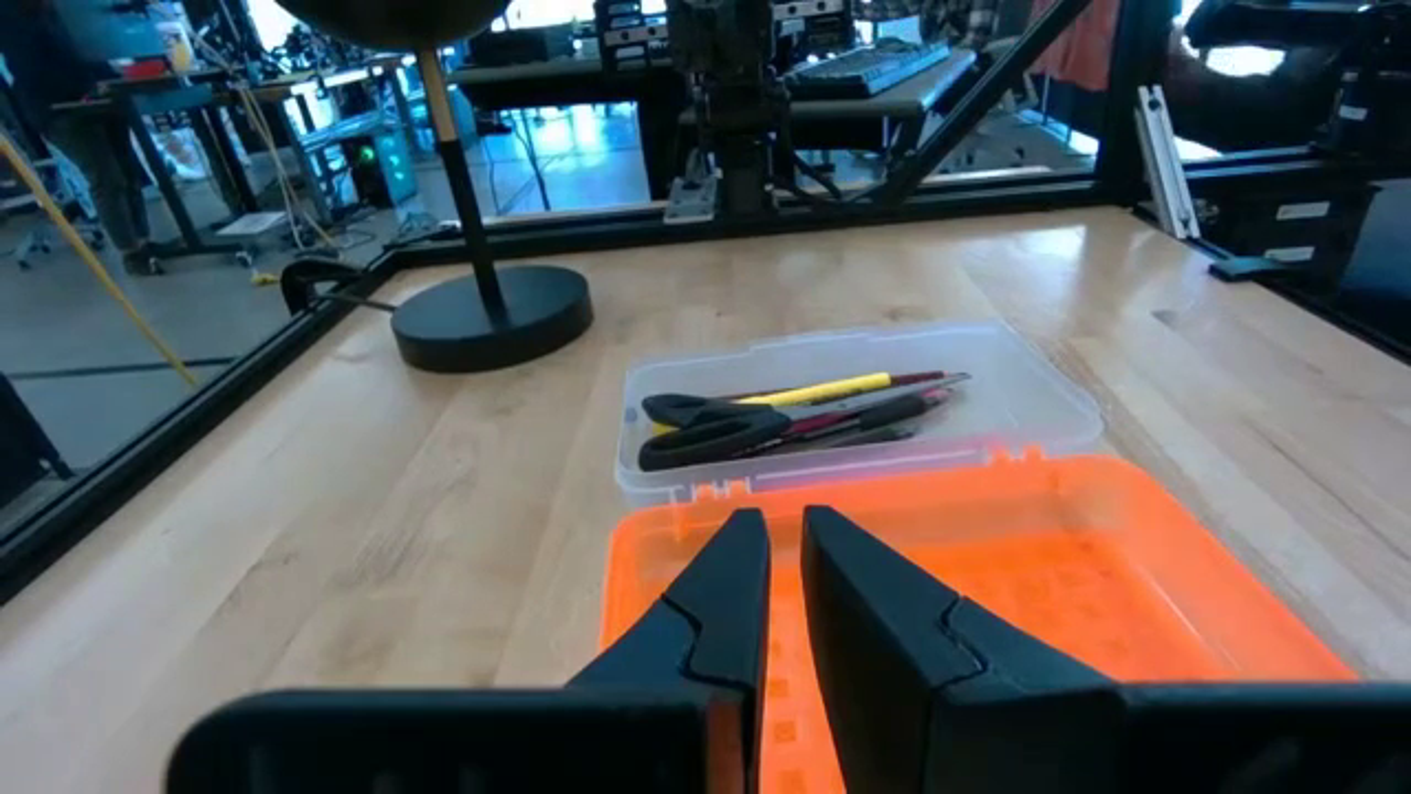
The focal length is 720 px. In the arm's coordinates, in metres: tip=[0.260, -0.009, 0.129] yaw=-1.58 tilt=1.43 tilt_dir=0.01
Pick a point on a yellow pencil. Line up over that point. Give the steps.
Yellow pencil: pixel (847, 384)
Where the gripper would land: below the image
Offset right in the image ≈ 0.055 m
Offset up in the image ≈ 0.272 m
Image right, in the arm's axes = (cos(yaw), sin(yaw)) = (cos(-1.58), sin(-1.58)) = (-0.009, -1.000)
Image up, in the arm's axes = (-sin(yaw), cos(yaw)) = (1.000, -0.009)
Move = offset right × image right + offset up × image up = 0.055 × (-0.009, -1.000) + 0.272 × (1.000, -0.009) = (0.272, -0.057) m
Goal = tip + move = (0.260, -0.009) + (0.272, -0.057) = (0.532, -0.066) m
Length of the move = √(0.272² + (-0.057)²) = 0.278 m
Already lined up (within 0.02 m)? 0.278 ≥ 0.02, so no
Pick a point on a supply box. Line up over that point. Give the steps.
Supply box: pixel (1076, 413)
Where the gripper would land: below the image
Offset right in the image ≈ 0.176 m
Offset up in the image ≈ 0.251 m
Image right, in the arm's axes = (cos(yaw), sin(yaw)) = (cos(-1.58), sin(-1.58)) = (-0.009, -1.000)
Image up, in the arm's axes = (-sin(yaw), cos(yaw)) = (1.000, -0.009)
Move = offset right × image right + offset up × image up = 0.176 × (-0.009, -1.000) + 0.251 × (1.000, -0.009) = (0.249, -0.178) m
Goal = tip + move = (0.260, -0.009) + (0.249, -0.178) = (0.509, -0.187) m
Length of the move = √(0.249² + (-0.178)²) = 0.306 m
Already lined up (within 0.02 m)? 0.306 ≥ 0.02, so no
